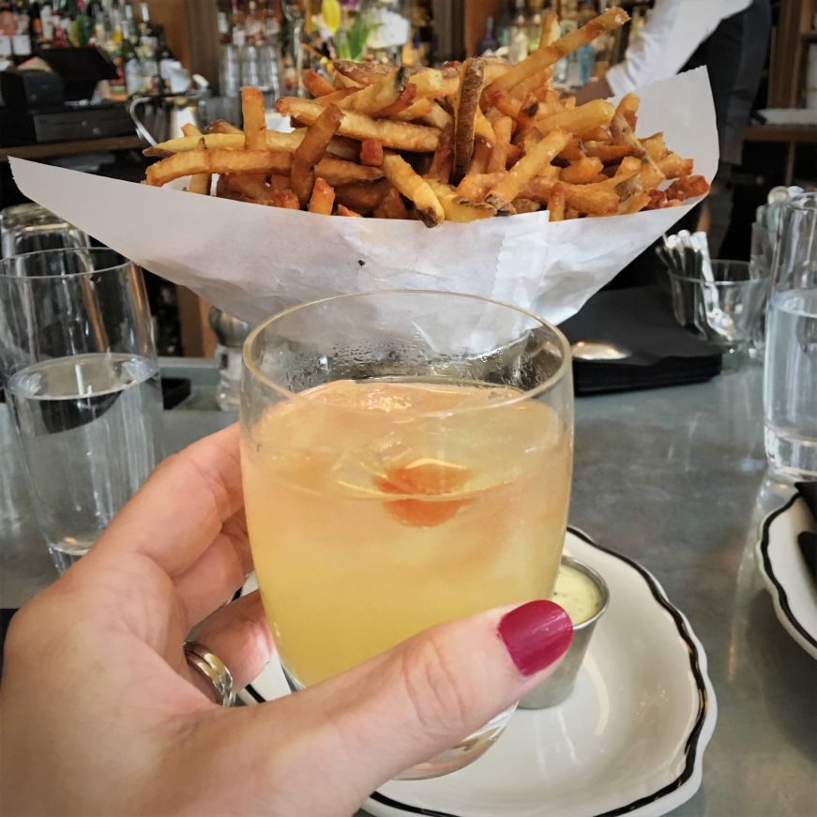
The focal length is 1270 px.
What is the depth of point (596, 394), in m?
0.846
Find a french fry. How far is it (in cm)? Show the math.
Location: (367, 127)
Edge pixels: (275, 104), (436, 143)
Size in pixels = sqrt((436 - 275)^2 + (143 - 104)^2) = 166 px
Real size ≈ 7.1 cm
Depth = focal length * real size / size in pixels = 1270 * 7.1 / 166 = 54.3 cm
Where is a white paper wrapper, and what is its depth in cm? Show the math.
Location: (377, 249)
Edge pixels: (34, 198), (692, 204)
Size in pixels = sqrt((692 - 34)^2 + (204 - 198)^2) = 658 px
Real size ≈ 28.2 cm
Depth = focal length * real size / size in pixels = 1270 * 28.2 / 658 = 54.4 cm
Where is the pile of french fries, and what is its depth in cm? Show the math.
Location: (441, 143)
Edge pixels: (145, 153), (689, 162)
Size in pixels = sqrt((689 - 145)^2 + (162 - 153)^2) = 544 px
Real size ≈ 23.8 cm
Depth = focal length * real size / size in pixels = 1270 * 23.8 / 544 = 55.6 cm
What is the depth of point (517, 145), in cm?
57.4
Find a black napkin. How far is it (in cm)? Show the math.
Location: (642, 339)
Edge pixels: (559, 327), (718, 361)
Size in pixels = sqrt((718 - 559)^2 + (361 - 327)^2) = 163 px
Real size ≈ 11.4 cm
Depth = focal length * real size / size in pixels = 1270 * 11.4 / 163 = 88.8 cm
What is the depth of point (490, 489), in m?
0.426
